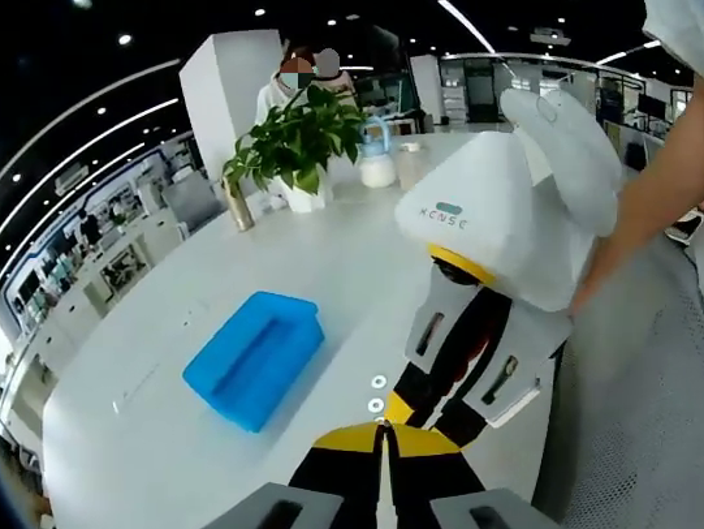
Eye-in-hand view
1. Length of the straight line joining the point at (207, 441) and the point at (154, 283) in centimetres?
about 66.1 cm
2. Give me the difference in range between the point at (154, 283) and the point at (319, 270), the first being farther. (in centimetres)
about 22.1 cm
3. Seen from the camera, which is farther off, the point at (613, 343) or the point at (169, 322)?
the point at (169, 322)
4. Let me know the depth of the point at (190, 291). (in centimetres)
about 57.4 cm
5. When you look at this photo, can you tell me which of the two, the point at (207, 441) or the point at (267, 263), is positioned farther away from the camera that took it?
the point at (267, 263)
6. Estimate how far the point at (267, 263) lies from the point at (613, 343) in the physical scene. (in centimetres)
about 61.1 cm
